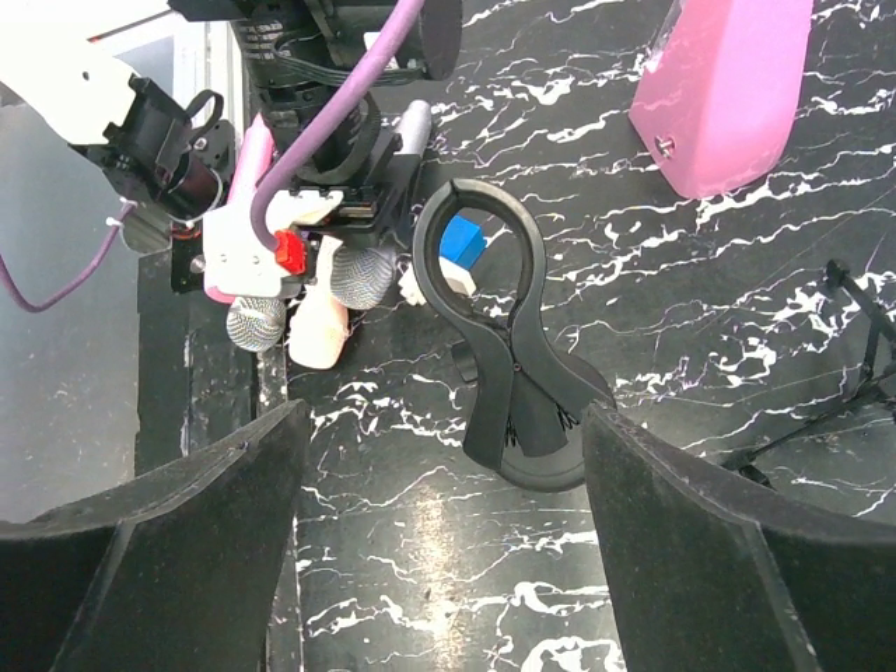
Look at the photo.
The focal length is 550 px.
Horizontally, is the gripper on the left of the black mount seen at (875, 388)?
yes
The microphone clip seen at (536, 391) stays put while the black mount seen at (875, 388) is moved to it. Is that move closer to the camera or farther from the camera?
closer
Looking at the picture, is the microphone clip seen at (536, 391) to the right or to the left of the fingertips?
right
